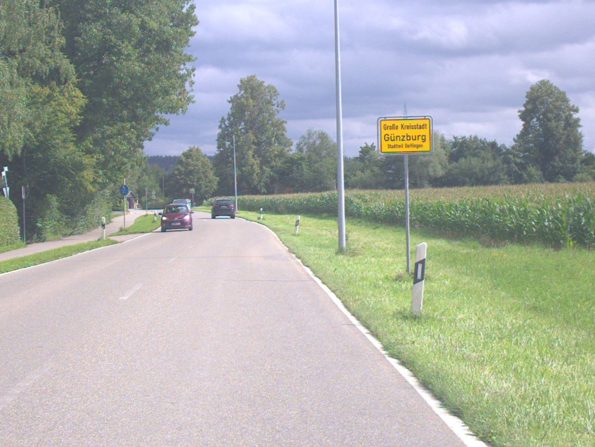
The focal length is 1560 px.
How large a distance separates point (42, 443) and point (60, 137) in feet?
230

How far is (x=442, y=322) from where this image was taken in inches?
708

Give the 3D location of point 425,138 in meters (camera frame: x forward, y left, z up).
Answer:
(27.62, -2.27, 1.49)

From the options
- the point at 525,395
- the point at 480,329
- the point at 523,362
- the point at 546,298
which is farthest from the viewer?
the point at 546,298

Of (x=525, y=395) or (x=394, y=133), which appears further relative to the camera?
(x=394, y=133)

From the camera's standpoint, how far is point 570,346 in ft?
54.7

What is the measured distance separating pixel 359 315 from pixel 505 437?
10232 millimetres

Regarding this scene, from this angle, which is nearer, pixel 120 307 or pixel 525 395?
pixel 525 395

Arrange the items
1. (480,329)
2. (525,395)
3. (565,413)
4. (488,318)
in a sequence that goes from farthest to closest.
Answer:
(488,318) → (480,329) → (525,395) → (565,413)

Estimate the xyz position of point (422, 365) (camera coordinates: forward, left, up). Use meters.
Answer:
(13.70, -1.10, -1.23)

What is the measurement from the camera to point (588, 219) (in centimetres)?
4523

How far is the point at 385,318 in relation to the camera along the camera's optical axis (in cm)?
1831

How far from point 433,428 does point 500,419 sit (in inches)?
18.5

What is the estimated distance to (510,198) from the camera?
5417 cm

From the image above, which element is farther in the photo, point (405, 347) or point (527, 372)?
point (405, 347)

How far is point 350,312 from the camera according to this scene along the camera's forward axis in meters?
20.2

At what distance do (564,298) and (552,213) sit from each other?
25160 mm

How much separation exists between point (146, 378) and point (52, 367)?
3.54 feet

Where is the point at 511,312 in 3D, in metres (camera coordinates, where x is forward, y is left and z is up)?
(20.59, -2.81, -1.17)

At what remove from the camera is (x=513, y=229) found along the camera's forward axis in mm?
53323

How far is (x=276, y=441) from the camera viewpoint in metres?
9.59

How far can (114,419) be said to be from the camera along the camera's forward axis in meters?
10.5

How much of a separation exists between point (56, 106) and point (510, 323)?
2111 inches
